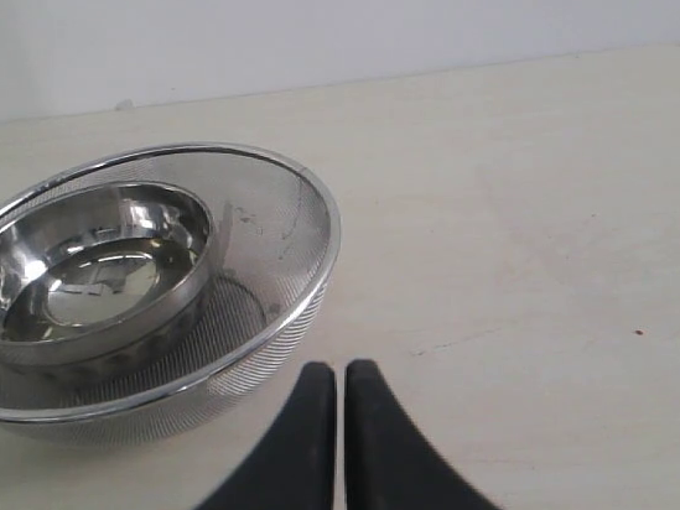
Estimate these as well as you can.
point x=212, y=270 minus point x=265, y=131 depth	-9.8in.
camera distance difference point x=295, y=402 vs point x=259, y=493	0.9in.
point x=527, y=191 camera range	18.4in.
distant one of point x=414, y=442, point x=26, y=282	Point x=26, y=282.
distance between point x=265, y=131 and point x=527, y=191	10.3in.
